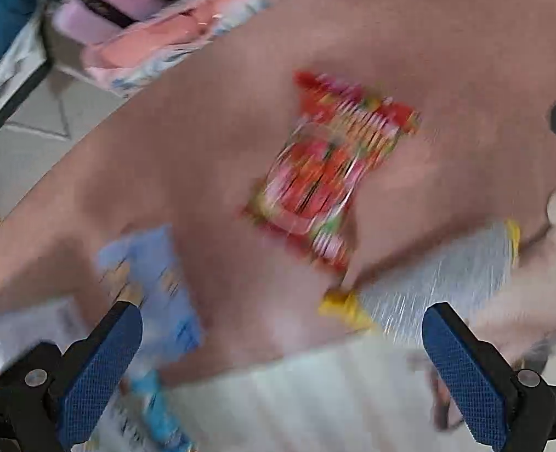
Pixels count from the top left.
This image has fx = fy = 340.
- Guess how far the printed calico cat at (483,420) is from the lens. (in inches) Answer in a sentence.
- I'd need a view that shows the printed calico cat, and this one doesn't.
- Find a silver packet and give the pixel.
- (437,280)
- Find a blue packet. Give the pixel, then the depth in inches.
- (152,275), 9 inches
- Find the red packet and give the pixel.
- (328,176)
